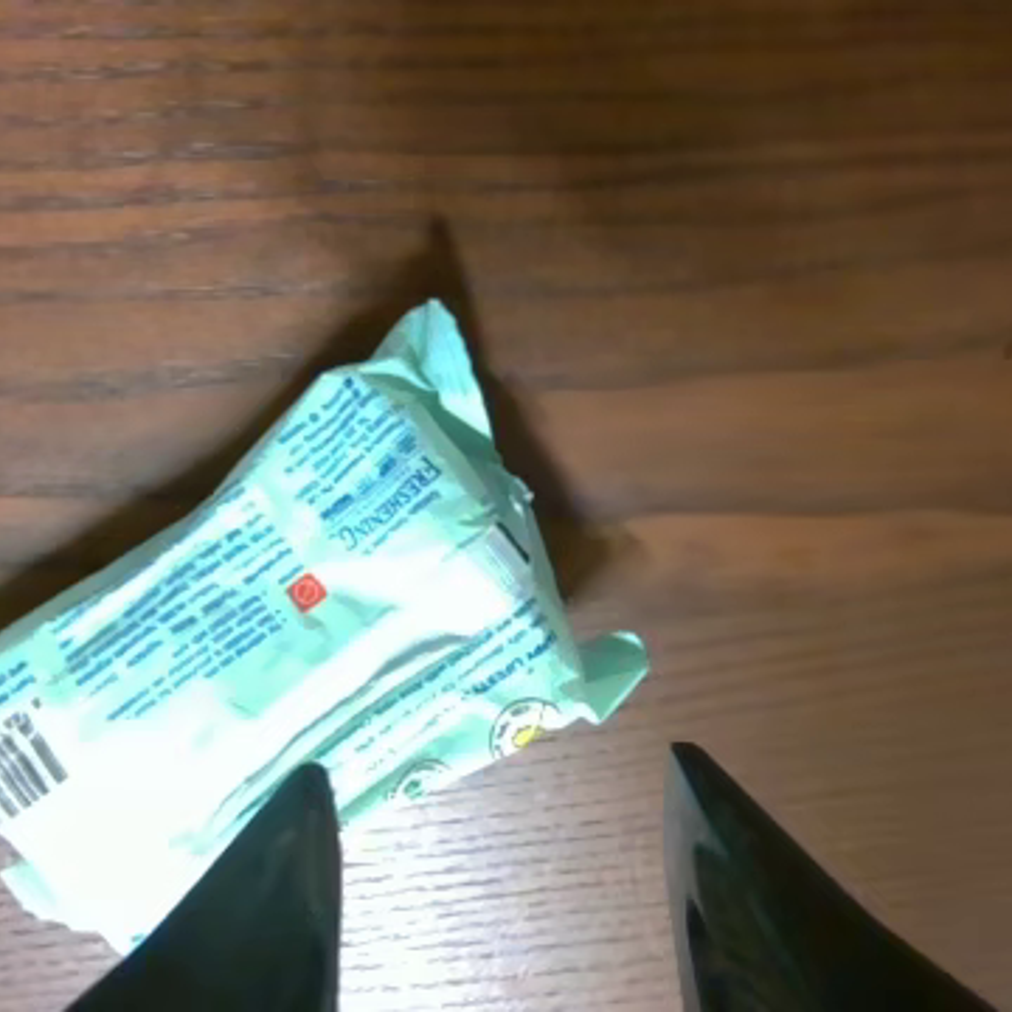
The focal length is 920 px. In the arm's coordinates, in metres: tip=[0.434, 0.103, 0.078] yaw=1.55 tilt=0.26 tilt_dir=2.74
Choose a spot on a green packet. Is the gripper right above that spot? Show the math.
Green packet: at (330, 631)
Where the gripper would land: (444, 660)
Error right in the picture ≈ -0.018 m
Error up in the picture ≈ 0.004 m
Picture right, in the arm's axes = (cos(yaw), sin(yaw)) = (cos(1.55), sin(1.55)) = (0.021, 1.000)
Picture up, in the arm's axes = (-sin(yaw), cos(yaw)) = (-1.000, 0.021)
Move = error right × picture right + error up × picture up = -0.018 × (0.021, 1.000) + 0.004 × (-1.000, 0.021) = (-0.004, -0.018) m
New position = tip + move = (0.434, 0.103) + (-0.004, -0.018) = (0.430, 0.085) m
Length of the move = √((-0.004)² + (-0.018)²) = 0.018 m
Lined up (within 0.02 m)? 0.018 < 0.02, so yes
